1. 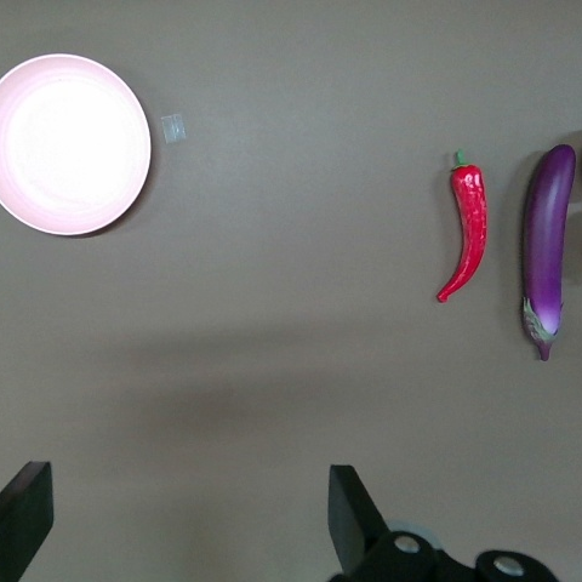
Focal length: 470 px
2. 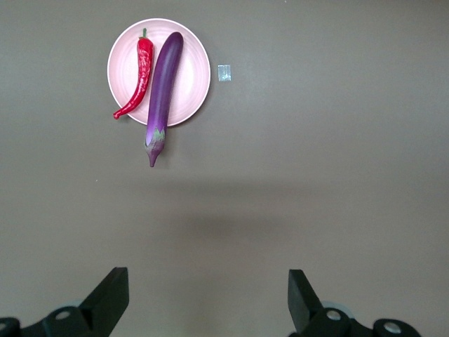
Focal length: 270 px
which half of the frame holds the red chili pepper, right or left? left
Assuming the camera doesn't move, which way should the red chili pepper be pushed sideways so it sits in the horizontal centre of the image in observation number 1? left
